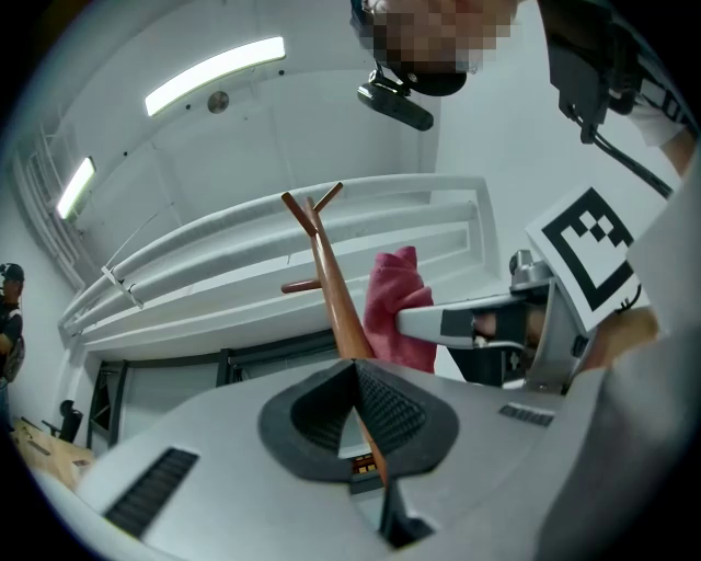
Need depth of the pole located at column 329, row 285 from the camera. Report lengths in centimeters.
18.9
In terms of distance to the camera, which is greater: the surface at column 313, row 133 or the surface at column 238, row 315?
surface at column 313, row 133
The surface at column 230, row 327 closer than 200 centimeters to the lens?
yes
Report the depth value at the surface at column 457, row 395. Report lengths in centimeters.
5.6
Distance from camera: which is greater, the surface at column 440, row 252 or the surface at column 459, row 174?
surface at column 440, row 252
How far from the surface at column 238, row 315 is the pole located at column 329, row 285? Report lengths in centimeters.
85.1
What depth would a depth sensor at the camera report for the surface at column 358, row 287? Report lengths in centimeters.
85.2
